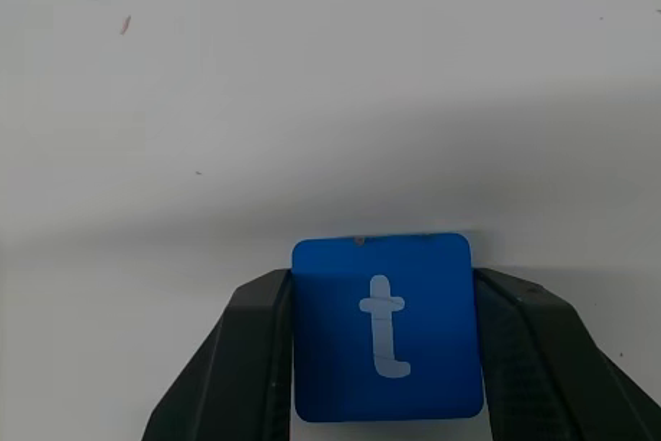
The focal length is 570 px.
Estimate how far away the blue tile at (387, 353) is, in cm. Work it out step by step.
Physical size ≈ 2.8 cm
Edge pixels: (382, 238), (390, 418)
Size in the image = √((390 − 382)² + (418 − 238)²) = 180 px
Distance from the camera = focal length × physical size / size in the image = 570 × 2.8 / 180 = 8.9 cm
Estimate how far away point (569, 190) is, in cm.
10.1
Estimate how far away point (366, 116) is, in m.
0.10
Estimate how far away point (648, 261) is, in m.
0.10
